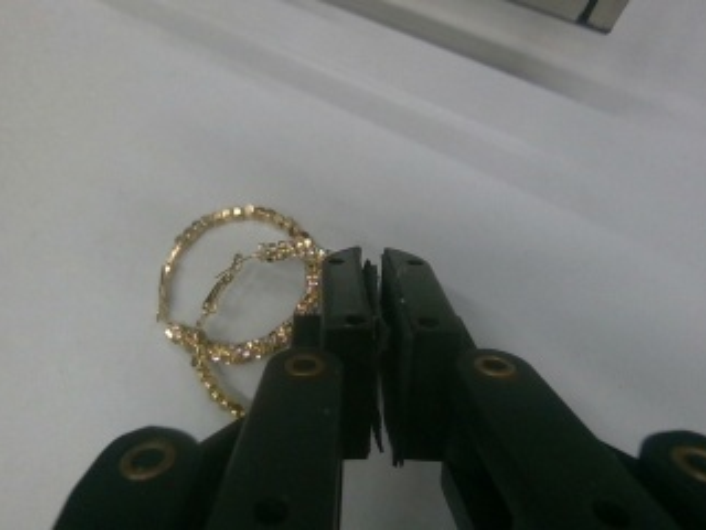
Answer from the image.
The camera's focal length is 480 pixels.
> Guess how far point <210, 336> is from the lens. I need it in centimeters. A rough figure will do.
approximately 12 centimeters
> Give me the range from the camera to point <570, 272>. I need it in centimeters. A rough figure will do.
approximately 13 centimeters
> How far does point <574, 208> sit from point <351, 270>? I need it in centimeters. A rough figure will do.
approximately 8 centimeters
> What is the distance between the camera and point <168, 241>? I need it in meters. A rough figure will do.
approximately 0.13 meters
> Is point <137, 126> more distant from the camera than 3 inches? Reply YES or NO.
YES
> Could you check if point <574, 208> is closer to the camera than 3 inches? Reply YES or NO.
NO
